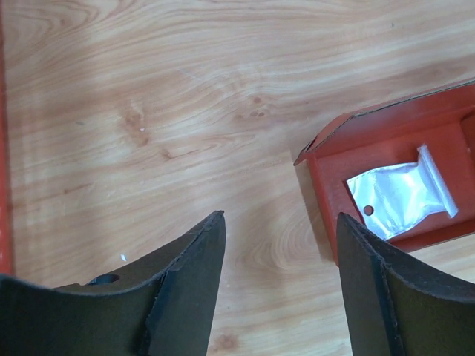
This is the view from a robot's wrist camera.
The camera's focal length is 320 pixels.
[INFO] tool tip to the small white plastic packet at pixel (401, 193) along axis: 0.058 meters
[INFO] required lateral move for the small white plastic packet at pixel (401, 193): right
